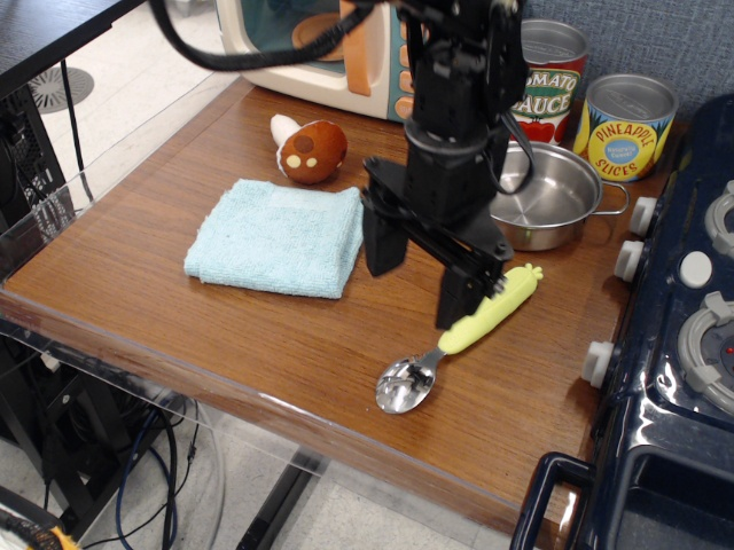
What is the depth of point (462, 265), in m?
0.347
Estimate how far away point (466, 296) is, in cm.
35.2
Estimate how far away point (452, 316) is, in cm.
36.6
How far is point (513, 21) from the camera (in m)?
0.286
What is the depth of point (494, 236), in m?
0.342
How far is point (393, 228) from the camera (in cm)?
39.8
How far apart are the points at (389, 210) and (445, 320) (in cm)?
6.8
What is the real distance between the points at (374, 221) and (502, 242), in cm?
7.8
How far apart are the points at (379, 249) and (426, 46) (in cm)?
12.2
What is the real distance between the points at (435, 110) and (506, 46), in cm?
4.2
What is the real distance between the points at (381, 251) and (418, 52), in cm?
12.3
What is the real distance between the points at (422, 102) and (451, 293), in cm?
9.8
